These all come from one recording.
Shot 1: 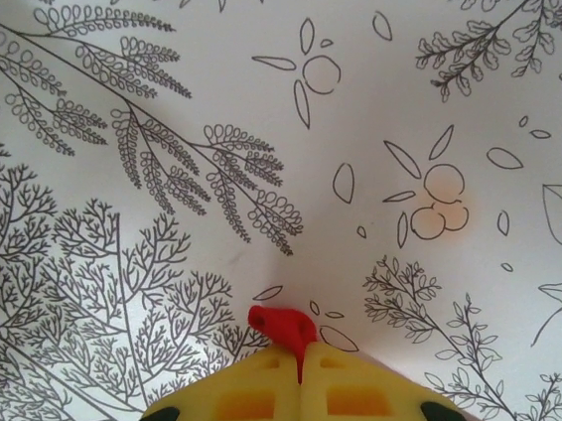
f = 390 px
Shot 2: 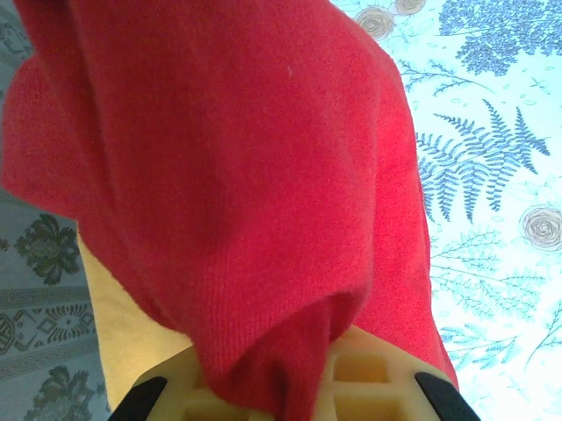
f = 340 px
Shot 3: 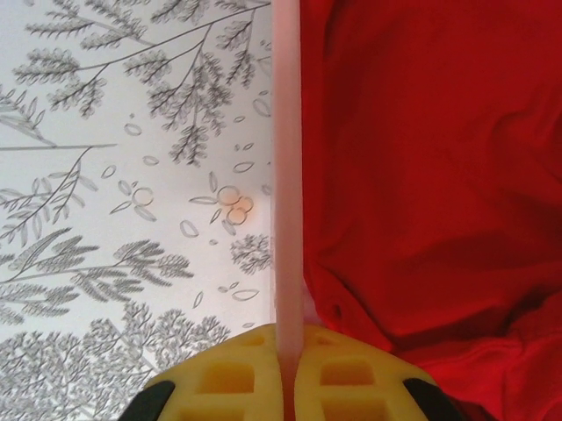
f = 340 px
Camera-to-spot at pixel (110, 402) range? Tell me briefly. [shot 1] Roughly 9.9 cm from the viewpoint.
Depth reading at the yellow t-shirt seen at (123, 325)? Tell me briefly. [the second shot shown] Estimated at 24.3 cm.
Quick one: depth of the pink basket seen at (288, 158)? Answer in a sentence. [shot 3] The camera is 7.4 cm from the pink basket seen at (288, 158).
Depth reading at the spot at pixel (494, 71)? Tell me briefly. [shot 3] I'd estimate 16.0 cm.
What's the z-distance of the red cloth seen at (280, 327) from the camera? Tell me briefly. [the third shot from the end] The red cloth seen at (280, 327) sits about 9.1 cm away.
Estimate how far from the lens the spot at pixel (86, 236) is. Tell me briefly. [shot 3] It's 14.6 cm away.
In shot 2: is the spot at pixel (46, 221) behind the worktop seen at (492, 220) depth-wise Yes.
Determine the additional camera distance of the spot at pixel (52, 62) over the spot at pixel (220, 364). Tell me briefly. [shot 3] Around 7.2 cm, I think.
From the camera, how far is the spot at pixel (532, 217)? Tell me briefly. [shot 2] It's 27.6 cm away.
